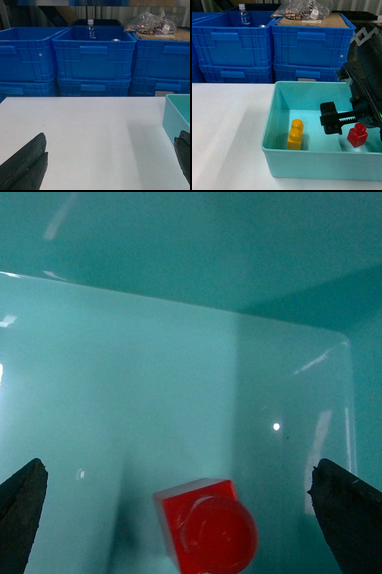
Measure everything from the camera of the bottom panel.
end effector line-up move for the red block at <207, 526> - right by 1.2cm, down by 2.6cm
